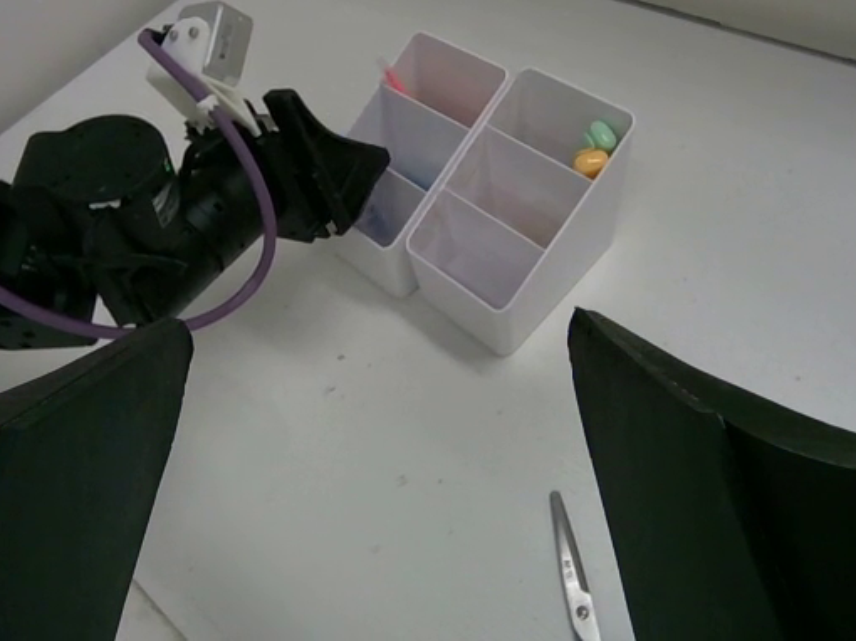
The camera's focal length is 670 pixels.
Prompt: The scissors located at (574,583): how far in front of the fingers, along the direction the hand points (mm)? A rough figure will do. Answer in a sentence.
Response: In the pointing direction, the distance still to close between the jaws and the scissors located at (574,583) is 16mm.

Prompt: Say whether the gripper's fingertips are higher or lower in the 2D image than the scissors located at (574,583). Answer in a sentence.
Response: In the 2D image, the gripper's fingertips appear higher than the scissors located at (574,583).

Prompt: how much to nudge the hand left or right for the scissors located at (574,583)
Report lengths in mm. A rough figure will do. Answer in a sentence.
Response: The side-to-side move that centers the gripper on the scissors located at (574,583) is 110mm to the right.

